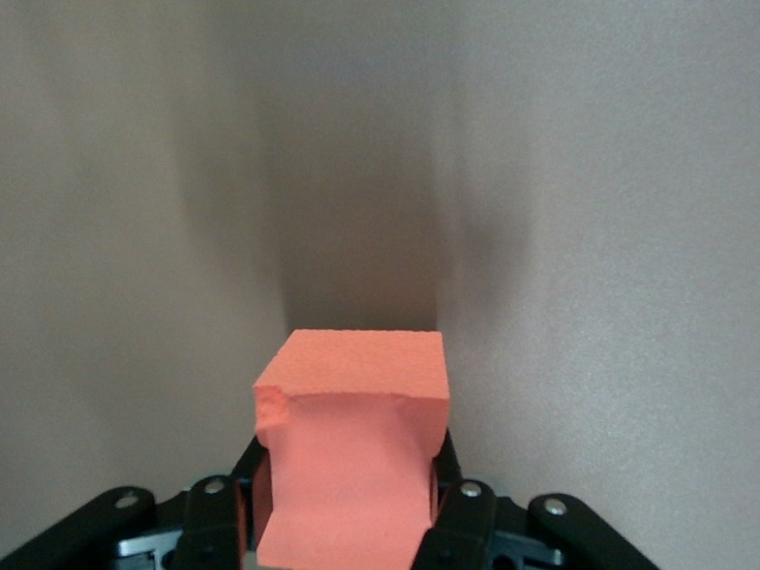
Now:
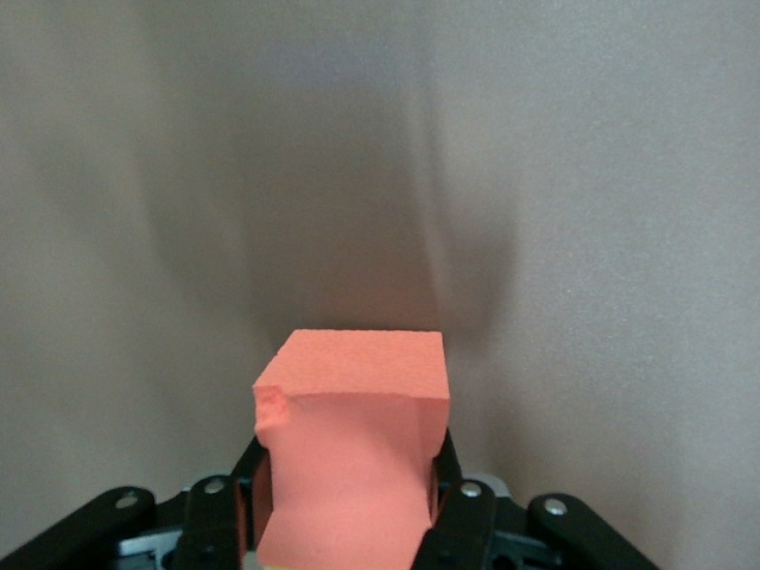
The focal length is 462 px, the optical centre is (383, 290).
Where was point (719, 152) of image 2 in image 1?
[739, 222]
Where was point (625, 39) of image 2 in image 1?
[656, 114]
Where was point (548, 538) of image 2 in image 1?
on the gripper
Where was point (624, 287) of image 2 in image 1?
[642, 339]
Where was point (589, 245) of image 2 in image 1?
[611, 297]
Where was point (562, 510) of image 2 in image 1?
on the gripper
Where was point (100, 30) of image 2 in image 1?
[173, 72]
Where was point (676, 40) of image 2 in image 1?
[703, 119]
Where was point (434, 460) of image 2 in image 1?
on the gripper
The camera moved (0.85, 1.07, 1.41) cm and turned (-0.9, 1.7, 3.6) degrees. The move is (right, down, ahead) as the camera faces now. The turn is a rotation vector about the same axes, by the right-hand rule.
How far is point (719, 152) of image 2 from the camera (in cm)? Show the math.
Same point in image 1: (739, 222)
Lens distortion: small
With the camera's turn undone = (739, 222) rotated by (0.9, -1.7, -3.6) degrees = (714, 195)
Parallax in y = 195 − 152 = 43 px
Pixels from centre = 195 − 290 = -95 px
Depth = (focal length × move down − pixels from centre × move ahead) ÷ parallax = (462 × 1.07 − (-95) × 1.41) ÷ 43 = (494.34 − (-133.95)) ÷ 43 = 628.29 ÷ 43 = 14.6 cm
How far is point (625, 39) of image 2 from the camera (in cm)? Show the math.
Same point in image 1: (656, 114)
Lens distortion: small
With the camera's turn undone = (656, 114) rotated by (0.9, -1.7, -3.6) degrees = (628, 92)
Parallax in y = 92 − 39 = 53 px
Pixels from centre = 92 − 290 = -198 px
Depth = (focal length × move down − pixels from centre × move ahead) ÷ parallax = (462 × 1.07 − (-198) × 1.41) ÷ 53 = (494.34 − (-279.18)) ÷ 53 = 773.52 ÷ 53 = 14.6 cm
